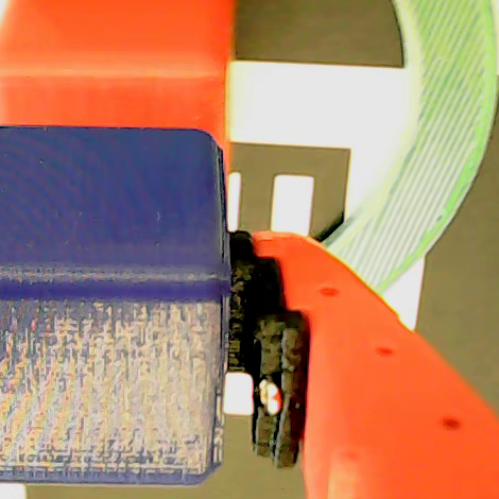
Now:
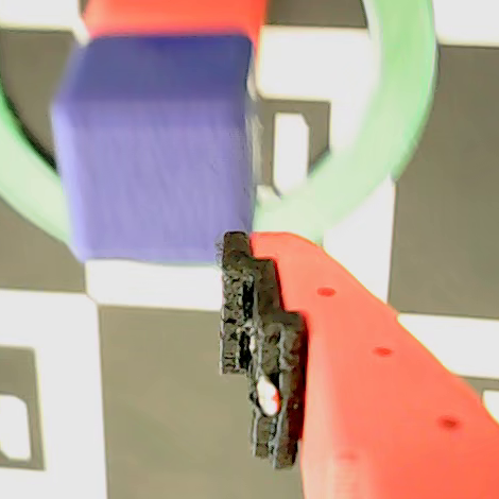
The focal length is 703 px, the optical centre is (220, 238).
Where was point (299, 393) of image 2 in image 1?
on the gripper
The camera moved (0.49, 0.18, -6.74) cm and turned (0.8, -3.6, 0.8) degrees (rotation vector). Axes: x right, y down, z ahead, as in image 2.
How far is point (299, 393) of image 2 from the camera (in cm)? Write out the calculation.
Same point in image 1: it moves with the camera, so can't triangulate
Estimated depth ≈ 9.9 cm
